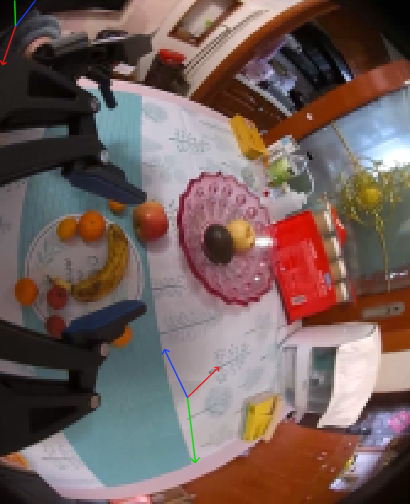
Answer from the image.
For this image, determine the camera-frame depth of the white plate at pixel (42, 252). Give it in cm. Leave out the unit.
23.5
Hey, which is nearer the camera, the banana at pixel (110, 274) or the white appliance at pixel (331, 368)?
banana
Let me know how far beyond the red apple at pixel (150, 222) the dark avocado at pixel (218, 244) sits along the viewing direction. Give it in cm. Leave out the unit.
8.0
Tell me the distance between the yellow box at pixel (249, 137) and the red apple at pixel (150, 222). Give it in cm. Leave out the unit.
51.0
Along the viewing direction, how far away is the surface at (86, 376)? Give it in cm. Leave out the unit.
6.5
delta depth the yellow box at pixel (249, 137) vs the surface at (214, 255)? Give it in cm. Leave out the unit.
18.3
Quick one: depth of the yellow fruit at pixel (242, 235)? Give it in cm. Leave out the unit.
39.1
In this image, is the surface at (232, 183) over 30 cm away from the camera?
yes
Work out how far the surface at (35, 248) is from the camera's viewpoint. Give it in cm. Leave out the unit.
23.0
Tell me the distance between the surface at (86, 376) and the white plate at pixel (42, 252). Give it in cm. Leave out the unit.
26.1
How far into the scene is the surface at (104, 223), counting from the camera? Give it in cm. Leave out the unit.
30.4
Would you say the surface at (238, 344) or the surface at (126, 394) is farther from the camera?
surface at (238, 344)
